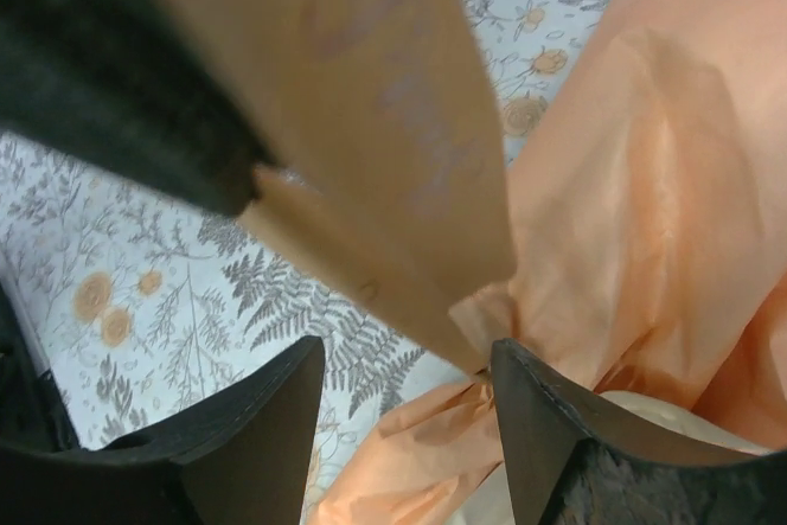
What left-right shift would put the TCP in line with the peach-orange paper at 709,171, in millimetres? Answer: My estimate is 83 millimetres to the right.
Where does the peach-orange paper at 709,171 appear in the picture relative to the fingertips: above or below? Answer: In the picture, the peach-orange paper at 709,171 is above the fingertips.
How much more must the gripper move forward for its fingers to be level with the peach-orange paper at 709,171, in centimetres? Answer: I'd say 3.2 centimetres.
